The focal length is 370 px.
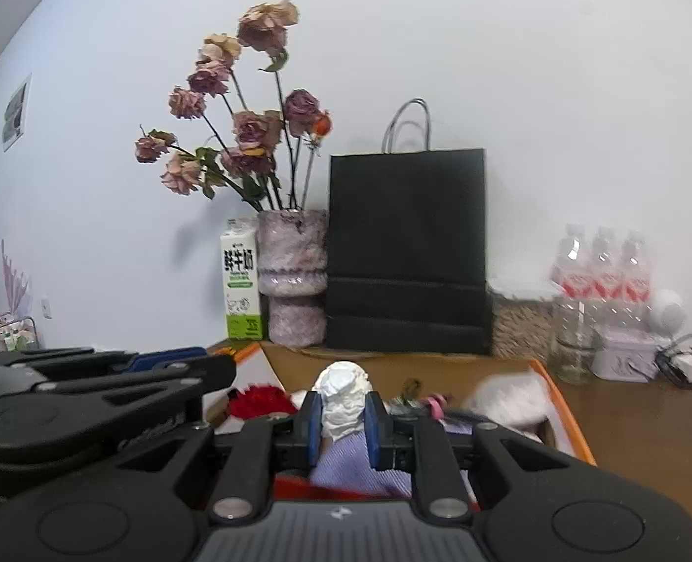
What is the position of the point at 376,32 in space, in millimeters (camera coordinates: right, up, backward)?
(60, 496, -606)

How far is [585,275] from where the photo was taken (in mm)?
510

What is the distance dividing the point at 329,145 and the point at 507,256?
1.275 feet

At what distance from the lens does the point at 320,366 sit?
0.43 m

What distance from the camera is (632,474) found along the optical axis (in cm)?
23.1

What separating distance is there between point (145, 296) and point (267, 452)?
1016 millimetres

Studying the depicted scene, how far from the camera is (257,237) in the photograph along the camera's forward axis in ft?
2.20

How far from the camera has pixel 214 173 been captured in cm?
59.7

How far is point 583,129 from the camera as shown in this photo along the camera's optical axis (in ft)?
1.68

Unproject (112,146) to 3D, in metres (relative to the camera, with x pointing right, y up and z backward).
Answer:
(-0.705, 0.427, -0.902)

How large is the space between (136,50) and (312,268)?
923 mm

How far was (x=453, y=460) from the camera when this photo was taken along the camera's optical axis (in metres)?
0.07

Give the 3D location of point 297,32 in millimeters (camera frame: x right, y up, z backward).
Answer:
(-102, 541, -658)

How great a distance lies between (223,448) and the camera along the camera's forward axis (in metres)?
0.08

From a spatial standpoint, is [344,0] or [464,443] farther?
[344,0]

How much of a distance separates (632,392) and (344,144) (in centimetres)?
64.4

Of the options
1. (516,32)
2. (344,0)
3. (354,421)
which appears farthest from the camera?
(344,0)

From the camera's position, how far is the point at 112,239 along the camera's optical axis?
95.1 centimetres

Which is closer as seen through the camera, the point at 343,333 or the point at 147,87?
the point at 343,333

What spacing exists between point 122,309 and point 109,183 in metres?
0.39

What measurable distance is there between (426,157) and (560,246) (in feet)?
0.92

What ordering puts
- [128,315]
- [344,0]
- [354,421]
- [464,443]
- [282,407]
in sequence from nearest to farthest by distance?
[464,443]
[354,421]
[282,407]
[344,0]
[128,315]
